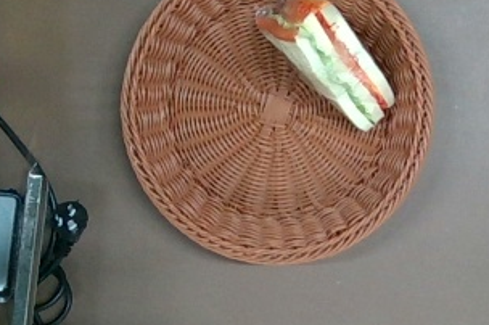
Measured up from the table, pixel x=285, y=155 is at 1.7 centimetres.
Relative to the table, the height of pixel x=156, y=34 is 4.7 centimetres.
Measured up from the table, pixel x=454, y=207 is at 0.0 centimetres.
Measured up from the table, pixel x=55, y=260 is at 2.4 centimetres.
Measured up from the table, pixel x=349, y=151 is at 1.8 centimetres.
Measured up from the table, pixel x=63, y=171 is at 0.0 centimetres.
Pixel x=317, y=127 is 1.8 centimetres above the table.
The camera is 64.1 centimetres above the table.
